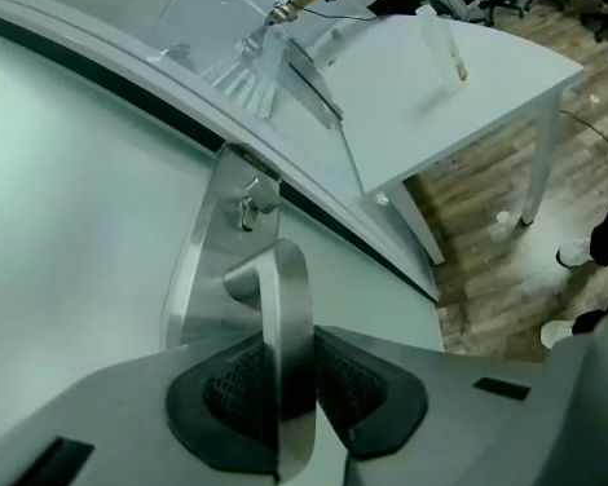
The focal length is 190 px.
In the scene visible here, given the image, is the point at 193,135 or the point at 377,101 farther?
the point at 377,101

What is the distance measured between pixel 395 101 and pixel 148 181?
61.9 centimetres

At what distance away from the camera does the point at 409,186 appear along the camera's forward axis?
3.734 ft

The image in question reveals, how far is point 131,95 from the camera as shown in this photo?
0.10 metres

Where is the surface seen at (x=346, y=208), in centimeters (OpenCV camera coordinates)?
(6.6, -5.3, 29.8)

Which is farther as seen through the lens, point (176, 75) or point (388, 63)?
point (388, 63)

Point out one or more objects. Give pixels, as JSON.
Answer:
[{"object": "lever", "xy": [285, 330]}]

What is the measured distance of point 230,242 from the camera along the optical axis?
130mm

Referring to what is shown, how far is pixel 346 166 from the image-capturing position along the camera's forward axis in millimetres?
454

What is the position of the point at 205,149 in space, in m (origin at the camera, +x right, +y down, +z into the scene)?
(-0.098, -0.094, 0.168)

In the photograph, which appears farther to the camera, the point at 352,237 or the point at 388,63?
the point at 388,63

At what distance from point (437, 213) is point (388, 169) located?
0.78m

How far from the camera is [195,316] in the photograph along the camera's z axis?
11.0 cm

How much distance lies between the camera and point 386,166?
1.376ft

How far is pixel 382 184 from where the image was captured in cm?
41.5

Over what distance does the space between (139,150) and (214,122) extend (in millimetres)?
70

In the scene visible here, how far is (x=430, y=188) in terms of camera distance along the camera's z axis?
41.01 inches

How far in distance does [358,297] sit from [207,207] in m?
0.28
